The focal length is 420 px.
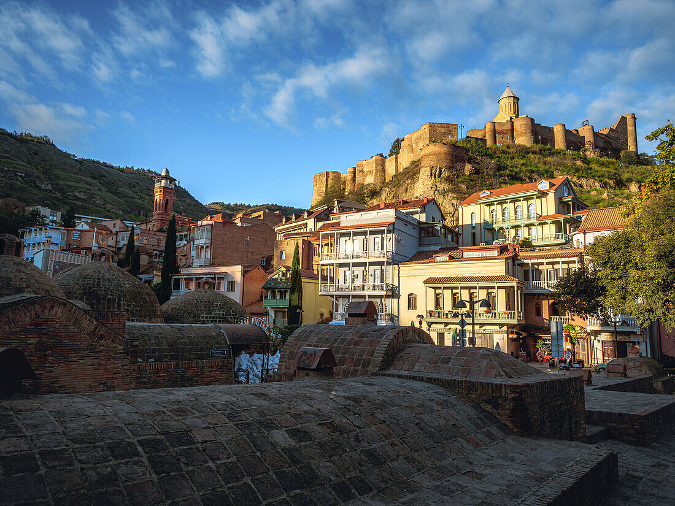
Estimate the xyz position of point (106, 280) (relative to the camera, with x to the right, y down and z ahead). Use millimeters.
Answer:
(-10530, 1259, 19047)

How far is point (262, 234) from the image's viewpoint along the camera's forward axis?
55500mm

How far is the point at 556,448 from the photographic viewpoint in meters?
6.53

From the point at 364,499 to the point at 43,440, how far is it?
3.01m

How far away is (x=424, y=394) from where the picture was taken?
7066 millimetres

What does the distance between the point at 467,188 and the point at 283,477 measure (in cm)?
6460

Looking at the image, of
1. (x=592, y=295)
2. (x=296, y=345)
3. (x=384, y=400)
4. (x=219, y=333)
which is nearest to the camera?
(x=384, y=400)

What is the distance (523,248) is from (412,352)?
36340 mm

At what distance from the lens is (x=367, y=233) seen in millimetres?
38594

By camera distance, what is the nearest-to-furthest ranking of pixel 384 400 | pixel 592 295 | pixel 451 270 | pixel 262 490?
pixel 262 490 < pixel 384 400 < pixel 592 295 < pixel 451 270

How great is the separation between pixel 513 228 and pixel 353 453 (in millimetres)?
44870

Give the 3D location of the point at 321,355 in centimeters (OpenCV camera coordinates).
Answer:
(-31, 201, 820)

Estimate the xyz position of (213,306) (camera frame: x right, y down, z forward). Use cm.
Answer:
(-685, 294, 2305)

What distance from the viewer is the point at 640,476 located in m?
7.84

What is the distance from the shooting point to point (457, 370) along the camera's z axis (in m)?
8.51

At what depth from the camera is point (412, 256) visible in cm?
4088

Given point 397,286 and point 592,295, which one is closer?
point 592,295

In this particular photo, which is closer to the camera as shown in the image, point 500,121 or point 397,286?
point 397,286

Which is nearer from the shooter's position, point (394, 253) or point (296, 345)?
point (296, 345)

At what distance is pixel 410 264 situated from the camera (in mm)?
36344

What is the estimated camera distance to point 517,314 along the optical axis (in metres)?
30.2

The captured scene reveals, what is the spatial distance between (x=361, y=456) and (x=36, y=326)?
430 inches

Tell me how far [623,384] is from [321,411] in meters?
16.0
